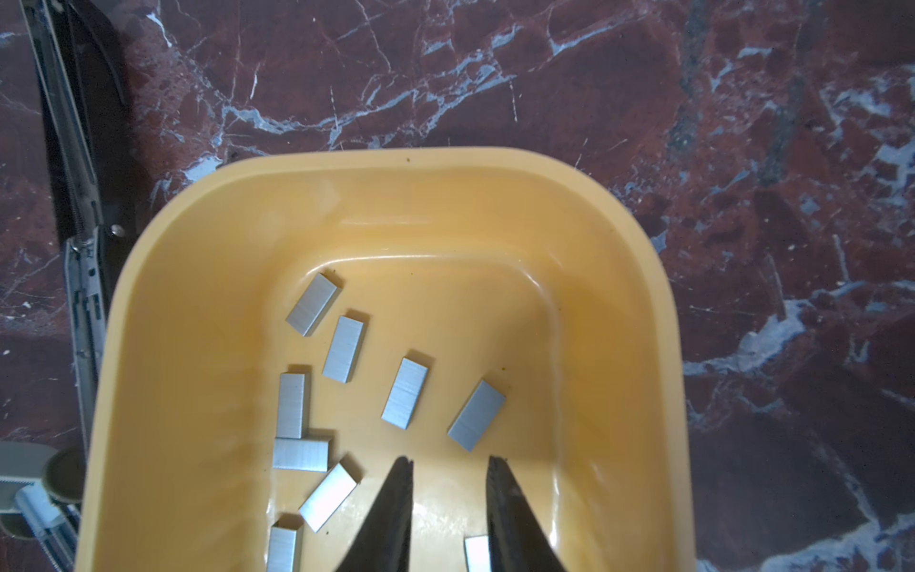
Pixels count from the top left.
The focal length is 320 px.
the yellow tray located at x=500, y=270 distance along gripper axis (inches) = 3.0
the yellow tray lateral position vs fingertips (inches; use signs: + is right) = +1.1
the yellow tray up/down offset (gripper frame) (inches; use signs: + is up) = +1.0
